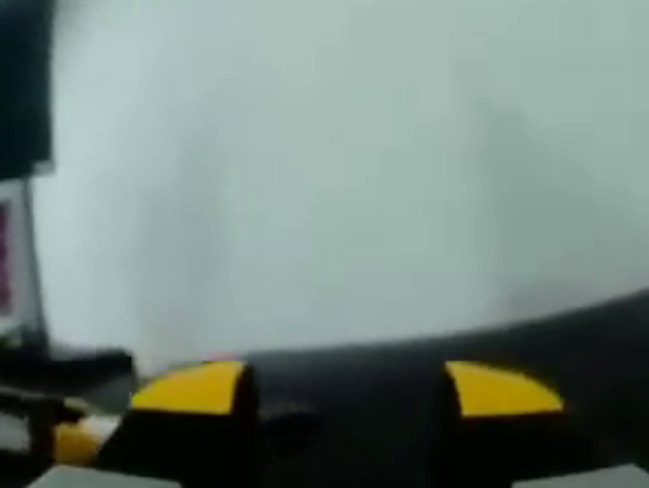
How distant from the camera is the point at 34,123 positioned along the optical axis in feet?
2.25

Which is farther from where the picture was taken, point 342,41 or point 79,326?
point 79,326

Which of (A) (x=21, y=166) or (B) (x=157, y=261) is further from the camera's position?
(B) (x=157, y=261)

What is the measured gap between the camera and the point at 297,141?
814mm

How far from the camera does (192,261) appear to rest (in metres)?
1.08

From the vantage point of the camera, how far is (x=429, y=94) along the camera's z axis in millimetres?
632

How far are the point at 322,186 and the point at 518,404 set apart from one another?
0.71 meters

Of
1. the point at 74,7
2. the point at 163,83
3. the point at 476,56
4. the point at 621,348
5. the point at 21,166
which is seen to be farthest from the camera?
the point at 74,7

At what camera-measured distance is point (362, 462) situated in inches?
10.57

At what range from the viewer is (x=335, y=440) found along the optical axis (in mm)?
324

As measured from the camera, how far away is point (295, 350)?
34.11 inches

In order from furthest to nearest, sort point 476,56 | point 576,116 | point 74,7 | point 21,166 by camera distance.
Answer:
point 74,7, point 21,166, point 476,56, point 576,116

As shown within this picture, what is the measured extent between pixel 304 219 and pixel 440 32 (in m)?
0.39

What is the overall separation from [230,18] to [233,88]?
0.507ft

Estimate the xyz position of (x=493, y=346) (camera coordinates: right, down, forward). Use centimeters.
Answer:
(18.0, 11.7, 48.3)

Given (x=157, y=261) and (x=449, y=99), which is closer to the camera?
(x=449, y=99)

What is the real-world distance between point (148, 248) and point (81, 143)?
0.61 meters

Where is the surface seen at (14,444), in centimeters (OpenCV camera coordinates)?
(-23.1, 16.5, 27.8)

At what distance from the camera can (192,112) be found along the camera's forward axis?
1.02 metres

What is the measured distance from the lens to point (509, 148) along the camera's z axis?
0.57m

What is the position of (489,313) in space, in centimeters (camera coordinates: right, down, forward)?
(22.5, 10.2, 62.5)

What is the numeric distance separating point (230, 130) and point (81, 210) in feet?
3.13

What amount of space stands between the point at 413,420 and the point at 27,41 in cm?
84.9
